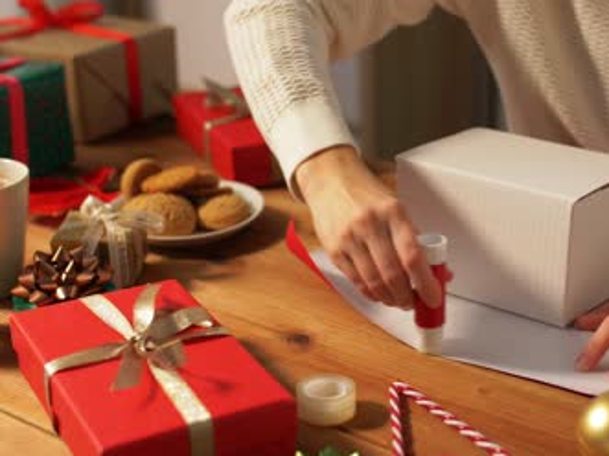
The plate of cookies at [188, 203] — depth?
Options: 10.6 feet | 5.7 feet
5.7 feet
